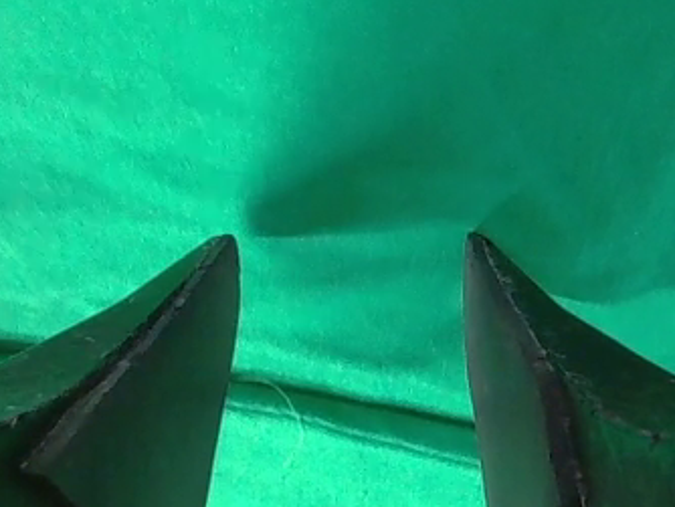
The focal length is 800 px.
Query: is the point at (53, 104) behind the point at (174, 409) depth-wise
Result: Yes
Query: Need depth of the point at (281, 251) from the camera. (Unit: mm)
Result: 159 mm
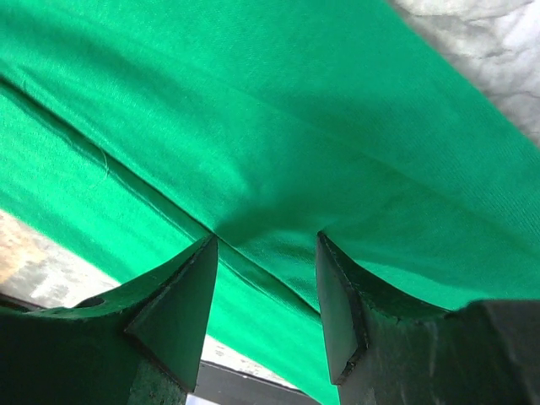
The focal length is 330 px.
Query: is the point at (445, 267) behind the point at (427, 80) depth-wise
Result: Yes
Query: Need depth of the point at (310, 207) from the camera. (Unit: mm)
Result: 131 mm
